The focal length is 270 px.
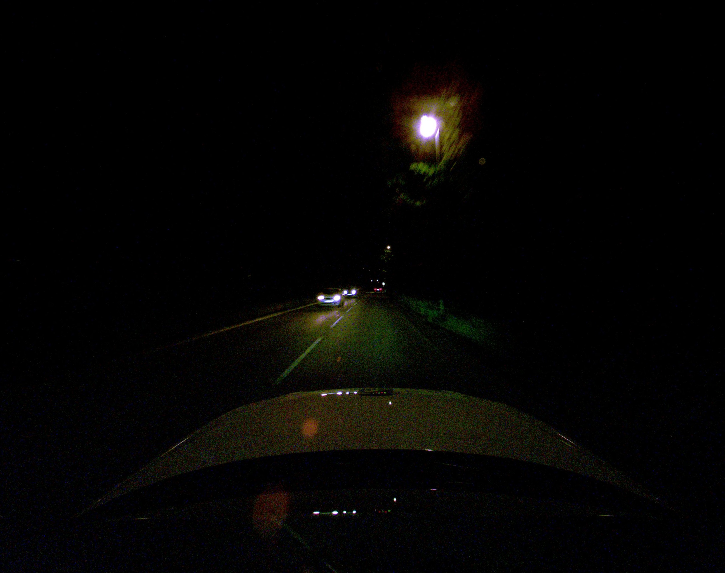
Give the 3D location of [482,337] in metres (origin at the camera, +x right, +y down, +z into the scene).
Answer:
(2.53, 1.13, 5.95)

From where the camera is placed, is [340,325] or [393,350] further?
[340,325]

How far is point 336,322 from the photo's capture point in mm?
11596

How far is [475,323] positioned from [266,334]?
255 inches

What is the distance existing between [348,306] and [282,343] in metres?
14.0

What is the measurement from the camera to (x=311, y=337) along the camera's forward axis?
823 centimetres

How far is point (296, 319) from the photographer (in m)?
13.2

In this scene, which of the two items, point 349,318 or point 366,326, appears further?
point 349,318

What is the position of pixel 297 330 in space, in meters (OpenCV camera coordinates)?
(-2.51, 1.62, 9.70)

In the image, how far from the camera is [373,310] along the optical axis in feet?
56.7

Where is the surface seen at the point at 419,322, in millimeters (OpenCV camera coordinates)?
(2193, 1547, 11453)

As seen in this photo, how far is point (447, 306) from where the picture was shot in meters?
12.8

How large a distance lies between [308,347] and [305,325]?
405 centimetres

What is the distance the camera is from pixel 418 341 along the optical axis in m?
7.50

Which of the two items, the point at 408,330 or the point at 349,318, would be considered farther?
the point at 349,318

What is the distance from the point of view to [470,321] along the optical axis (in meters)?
7.46

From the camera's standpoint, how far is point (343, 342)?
7.55m

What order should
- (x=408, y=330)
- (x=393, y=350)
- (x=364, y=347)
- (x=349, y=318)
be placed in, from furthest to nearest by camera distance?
(x=349, y=318) → (x=408, y=330) → (x=364, y=347) → (x=393, y=350)

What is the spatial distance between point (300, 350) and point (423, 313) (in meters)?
7.17

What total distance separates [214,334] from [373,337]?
541 cm

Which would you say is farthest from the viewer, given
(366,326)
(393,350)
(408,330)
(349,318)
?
(349,318)

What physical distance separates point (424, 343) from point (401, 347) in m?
0.74

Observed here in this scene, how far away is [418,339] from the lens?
769 centimetres
